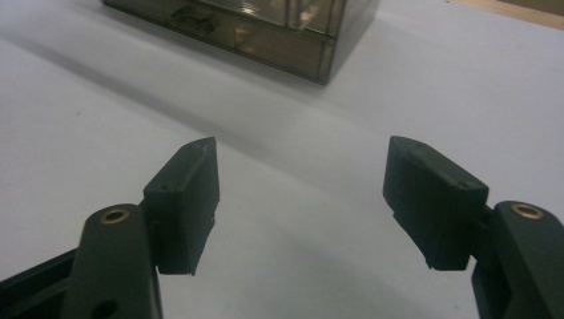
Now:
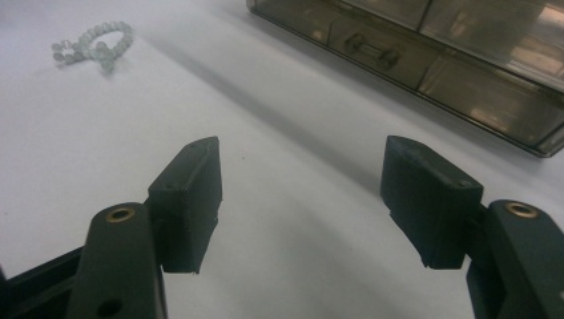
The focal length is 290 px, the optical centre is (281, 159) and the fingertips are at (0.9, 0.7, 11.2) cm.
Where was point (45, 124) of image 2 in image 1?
out of view
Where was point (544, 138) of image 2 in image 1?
[318, 69]
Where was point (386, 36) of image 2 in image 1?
[204, 9]
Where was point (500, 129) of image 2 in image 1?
[294, 68]
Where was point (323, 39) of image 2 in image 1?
[162, 18]
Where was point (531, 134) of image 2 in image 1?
[311, 68]
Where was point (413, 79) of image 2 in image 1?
[229, 40]
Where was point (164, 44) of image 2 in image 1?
[18, 38]
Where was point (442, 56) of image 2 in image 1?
[244, 19]
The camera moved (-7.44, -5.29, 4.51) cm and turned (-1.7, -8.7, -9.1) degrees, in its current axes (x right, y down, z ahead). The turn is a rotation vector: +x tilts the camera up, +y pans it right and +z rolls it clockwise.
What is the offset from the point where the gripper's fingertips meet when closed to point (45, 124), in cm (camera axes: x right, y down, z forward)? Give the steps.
In image 1: out of view, so can't triangulate
Depth ≈ 16.6 cm
Right of the camera = (x - centre x) * depth / focal length = (45 - 281) * 16.6 / 290 = -13.5 cm
Down from the camera = (y - centre y) * depth / focal length = (124 - 159) * 16.6 / 290 = -2.0 cm
From the fingertips = (right, down, depth) - fingertips = (-13.5, -2.0, 16.6) - (0.9, 0.7, 11.2) = (-14.4, -2.7, 5.4) cm
Between the fingers? no
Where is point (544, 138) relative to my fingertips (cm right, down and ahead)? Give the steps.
In image 1: (318, 69)
Lens distortion: small
With the camera's turn undone = (318, 69) rotated by (1.7, 8.7, 9.1) degrees = (380, 67)
Parallax in x = 380 - 544 = -164 px
Pixels from centre = 380 - 281 = 99 px
Depth = (focal length * move right - pixels from centre * move ahead) / parallax = (290 * (-7.44) - 99 * 4.51) / (-164) = (-2157.6 - 446.49) / (-164) = -2604.09 / (-164) = 15.9 cm
Right of the camera ≈ 14.6 cm
Down from the camera ≈ -1.1 cm
From the fingertips = (right, down, depth) - fingertips = (14.6, -1.1, 15.9) - (0.9, 0.7, 11.2) = (13.7, -1.8, 4.7) cm
Between the fingers? no
